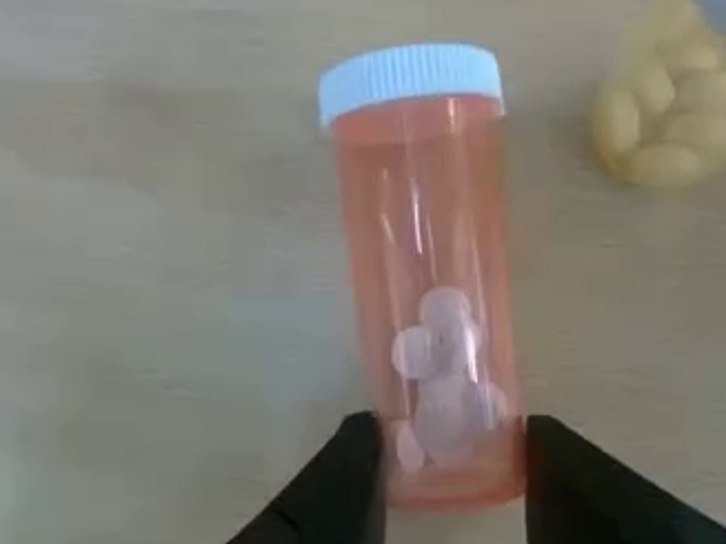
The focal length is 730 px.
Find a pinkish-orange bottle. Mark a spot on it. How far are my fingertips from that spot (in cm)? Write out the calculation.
Where the fingertips would meet: at (472, 455), depth ≈ 10.9 cm
Pinkish-orange bottle: at (409, 101), depth ≈ 9.8 cm
Forward = object depth - fingertip depth = 9.8 - 10.9 = -1.1 cm
Right of the fingertips ≈ -1.0 cm
Down from the fingertips ≈ -5.0 cm
Straight-line distance = √(forward² + right² + down²) = √((-1.1)² + (-1.0)² + (-5.0)²) = 5.2 cm
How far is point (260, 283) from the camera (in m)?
0.123
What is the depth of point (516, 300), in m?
0.121
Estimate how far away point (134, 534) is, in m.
0.124
